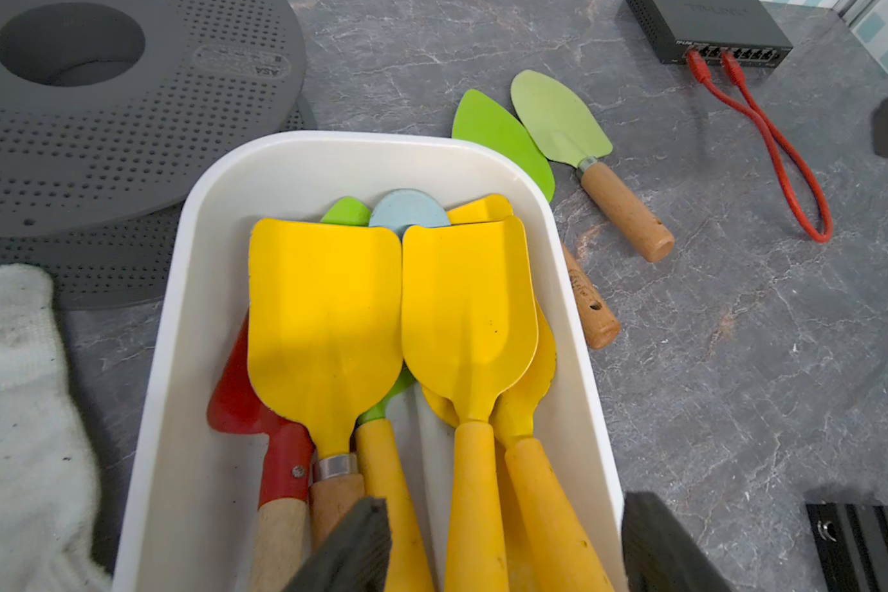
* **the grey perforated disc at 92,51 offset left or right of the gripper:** 21.4 cm to the left
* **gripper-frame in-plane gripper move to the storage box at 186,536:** 10.9 cm to the left, then 5.5 cm down
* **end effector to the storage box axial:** 3.3 cm
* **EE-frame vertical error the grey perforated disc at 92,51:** 8.4 cm up
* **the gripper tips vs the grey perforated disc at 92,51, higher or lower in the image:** lower
